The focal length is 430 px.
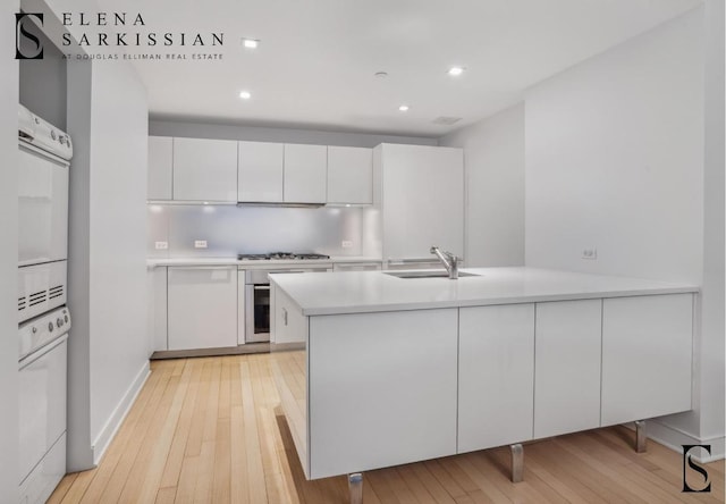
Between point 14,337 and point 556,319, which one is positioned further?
point 556,319

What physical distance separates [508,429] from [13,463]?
1.87 metres

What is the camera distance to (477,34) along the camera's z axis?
101 inches

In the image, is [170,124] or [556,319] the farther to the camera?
[170,124]

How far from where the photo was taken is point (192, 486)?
1.92 meters

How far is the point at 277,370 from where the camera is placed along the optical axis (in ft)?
7.91

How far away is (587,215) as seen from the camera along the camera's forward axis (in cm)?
289

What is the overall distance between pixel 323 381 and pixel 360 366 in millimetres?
153

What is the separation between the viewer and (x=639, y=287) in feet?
7.13

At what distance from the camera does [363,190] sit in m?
4.74

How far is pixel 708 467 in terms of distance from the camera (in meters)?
2.13

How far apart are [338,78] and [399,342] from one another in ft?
7.65

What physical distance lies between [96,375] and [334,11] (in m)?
2.29

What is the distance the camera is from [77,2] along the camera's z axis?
1.97 m

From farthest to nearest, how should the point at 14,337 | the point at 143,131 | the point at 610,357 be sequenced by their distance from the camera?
the point at 143,131
the point at 610,357
the point at 14,337

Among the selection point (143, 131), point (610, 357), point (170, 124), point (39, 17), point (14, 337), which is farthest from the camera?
point (170, 124)

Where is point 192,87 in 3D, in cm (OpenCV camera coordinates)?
(-138, -132, 344)

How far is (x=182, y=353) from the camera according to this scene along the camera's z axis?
407 centimetres

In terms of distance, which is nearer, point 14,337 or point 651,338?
point 14,337

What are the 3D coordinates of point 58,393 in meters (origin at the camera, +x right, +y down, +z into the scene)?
(-1.40, 0.65, 1.95)

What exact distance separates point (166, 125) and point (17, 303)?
11.3 feet

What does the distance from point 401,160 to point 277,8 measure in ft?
8.25

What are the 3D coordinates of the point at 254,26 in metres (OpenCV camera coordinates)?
(-0.62, -1.29, 2.44)
